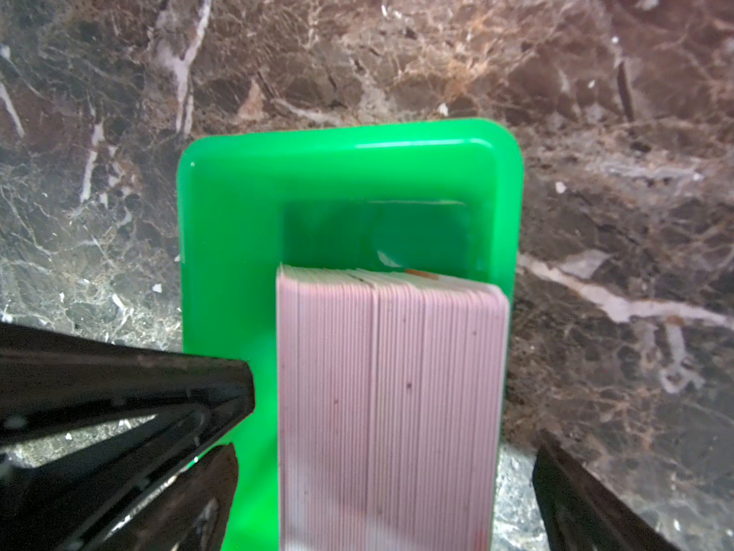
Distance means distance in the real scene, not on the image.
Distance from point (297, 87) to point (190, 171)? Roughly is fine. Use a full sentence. Point (190, 171) and point (297, 87) are 6 cm apart.
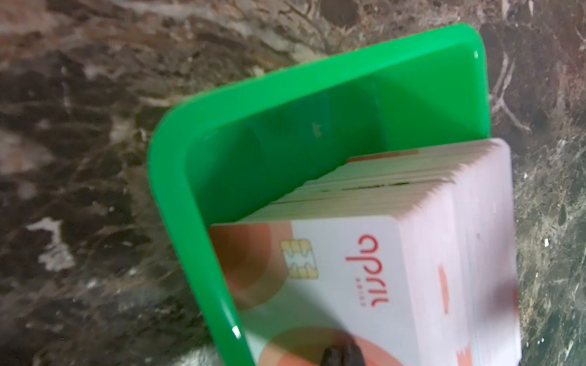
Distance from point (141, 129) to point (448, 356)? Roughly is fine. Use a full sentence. Point (448, 356) and point (141, 129) are 10 cm apart.
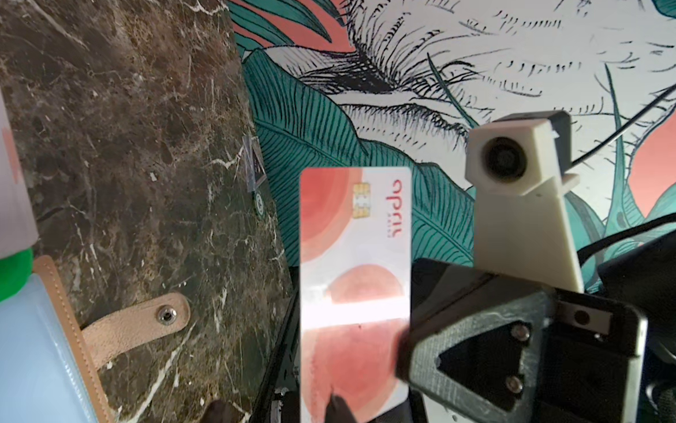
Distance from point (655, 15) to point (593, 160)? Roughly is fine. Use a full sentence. Point (593, 160) and point (655, 15) are 18 cm apart.
